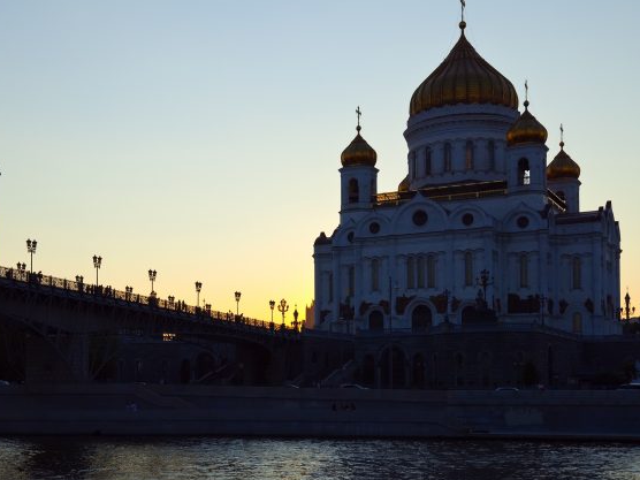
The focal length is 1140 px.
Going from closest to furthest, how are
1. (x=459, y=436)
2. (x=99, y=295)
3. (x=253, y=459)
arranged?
(x=253, y=459)
(x=459, y=436)
(x=99, y=295)

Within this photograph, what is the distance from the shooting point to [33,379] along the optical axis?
66.9 m

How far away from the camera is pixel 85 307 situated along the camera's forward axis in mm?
68106

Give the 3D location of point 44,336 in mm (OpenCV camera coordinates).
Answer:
(-15788, 5543, 64328)

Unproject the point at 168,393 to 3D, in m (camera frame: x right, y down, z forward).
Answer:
(-8.37, 8.47, 62.41)

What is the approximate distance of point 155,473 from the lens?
41.8 metres

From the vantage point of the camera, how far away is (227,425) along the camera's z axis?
58024 millimetres

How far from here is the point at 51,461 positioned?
151ft

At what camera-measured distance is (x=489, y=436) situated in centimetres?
5634

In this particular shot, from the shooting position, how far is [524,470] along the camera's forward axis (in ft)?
142

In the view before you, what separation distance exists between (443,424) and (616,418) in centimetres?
839

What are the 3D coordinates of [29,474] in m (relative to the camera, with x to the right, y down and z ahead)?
(-10.70, 8.65, 41.30)

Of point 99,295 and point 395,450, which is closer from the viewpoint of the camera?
point 395,450

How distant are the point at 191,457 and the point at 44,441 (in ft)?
35.7

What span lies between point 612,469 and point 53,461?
22183mm

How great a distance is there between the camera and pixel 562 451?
166ft

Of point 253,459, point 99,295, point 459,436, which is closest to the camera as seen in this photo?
point 253,459

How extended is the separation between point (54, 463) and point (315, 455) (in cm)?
1114

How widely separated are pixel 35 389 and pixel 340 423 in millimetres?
17518

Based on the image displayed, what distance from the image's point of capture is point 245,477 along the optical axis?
135ft

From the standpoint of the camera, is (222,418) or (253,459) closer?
(253,459)

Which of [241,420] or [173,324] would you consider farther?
[173,324]

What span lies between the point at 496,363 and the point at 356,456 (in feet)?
107
